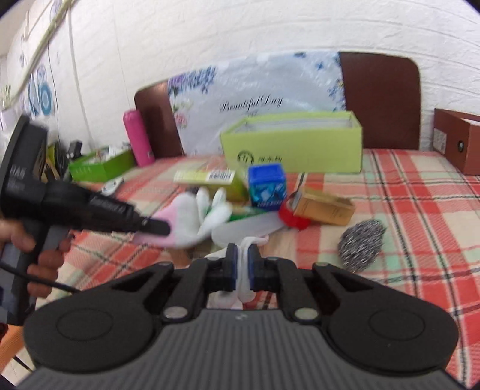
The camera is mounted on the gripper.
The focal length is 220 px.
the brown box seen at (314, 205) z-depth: 262 mm
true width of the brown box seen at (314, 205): 37 mm
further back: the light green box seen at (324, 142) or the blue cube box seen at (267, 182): the light green box
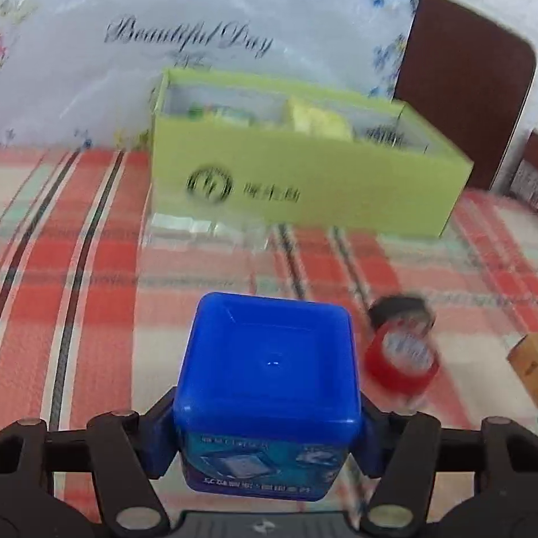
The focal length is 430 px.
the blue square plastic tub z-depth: 105 mm
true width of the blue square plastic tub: 49 mm
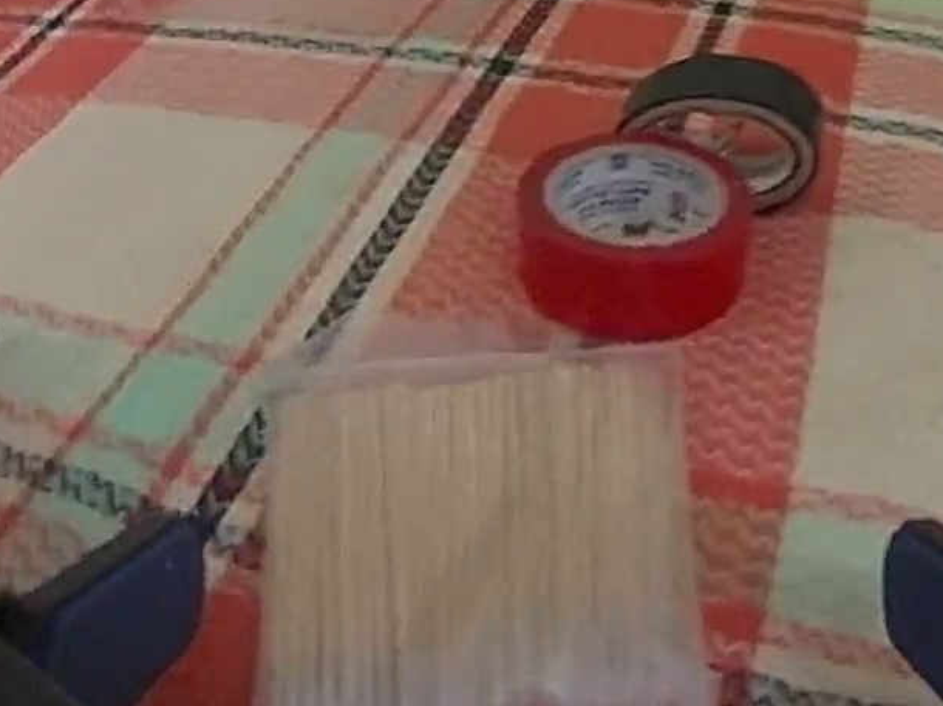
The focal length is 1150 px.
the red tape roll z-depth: 214 mm
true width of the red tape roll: 43 mm
